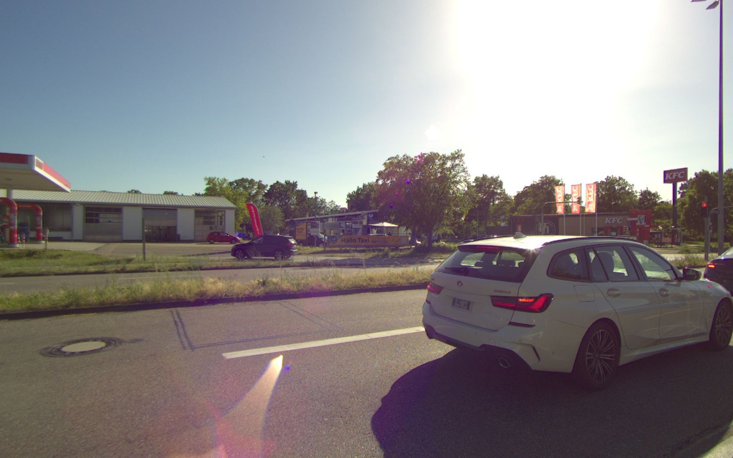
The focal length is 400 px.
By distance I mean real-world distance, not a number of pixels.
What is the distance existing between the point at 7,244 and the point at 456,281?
116 ft

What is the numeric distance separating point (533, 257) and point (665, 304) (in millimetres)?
1999

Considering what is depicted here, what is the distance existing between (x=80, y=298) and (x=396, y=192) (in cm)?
2536

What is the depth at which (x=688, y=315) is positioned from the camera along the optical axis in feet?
15.6

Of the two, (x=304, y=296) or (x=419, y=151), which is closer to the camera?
(x=304, y=296)

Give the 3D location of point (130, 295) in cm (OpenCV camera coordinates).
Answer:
(-446, 121, 757)

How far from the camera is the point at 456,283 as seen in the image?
402 cm

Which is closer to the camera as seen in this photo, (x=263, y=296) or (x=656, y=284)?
(x=656, y=284)

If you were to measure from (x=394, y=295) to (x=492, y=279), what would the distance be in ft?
18.0

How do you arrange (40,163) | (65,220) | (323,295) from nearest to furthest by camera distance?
(323,295)
(40,163)
(65,220)

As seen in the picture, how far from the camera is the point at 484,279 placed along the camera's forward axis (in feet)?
12.4

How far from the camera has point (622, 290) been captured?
13.4 ft

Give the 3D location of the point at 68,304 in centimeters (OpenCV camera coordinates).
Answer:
(-519, 126, 698)

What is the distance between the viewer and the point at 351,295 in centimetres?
901

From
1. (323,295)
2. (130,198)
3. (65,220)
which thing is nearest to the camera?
(323,295)

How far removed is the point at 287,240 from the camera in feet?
85.2

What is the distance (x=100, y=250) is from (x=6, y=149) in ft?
27.4

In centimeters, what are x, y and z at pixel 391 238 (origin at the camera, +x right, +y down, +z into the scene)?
(241, 90, 3737)

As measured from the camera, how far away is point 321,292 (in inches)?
361

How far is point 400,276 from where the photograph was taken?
1070 centimetres

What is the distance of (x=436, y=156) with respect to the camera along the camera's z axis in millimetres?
33415

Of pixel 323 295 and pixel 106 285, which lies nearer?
pixel 106 285

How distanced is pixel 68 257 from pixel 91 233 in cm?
3186
